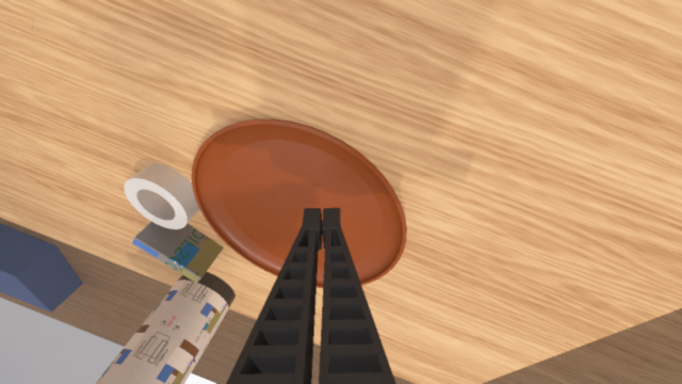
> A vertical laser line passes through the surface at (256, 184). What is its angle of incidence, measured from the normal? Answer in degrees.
about 0°
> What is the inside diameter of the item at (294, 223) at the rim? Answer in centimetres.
about 15.4 cm
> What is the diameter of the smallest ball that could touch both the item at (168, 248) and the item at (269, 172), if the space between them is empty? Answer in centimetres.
about 2.6 cm
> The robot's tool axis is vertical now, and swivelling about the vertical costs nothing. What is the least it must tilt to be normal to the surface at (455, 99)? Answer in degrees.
about 0°
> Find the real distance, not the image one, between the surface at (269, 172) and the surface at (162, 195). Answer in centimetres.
about 8.8 cm
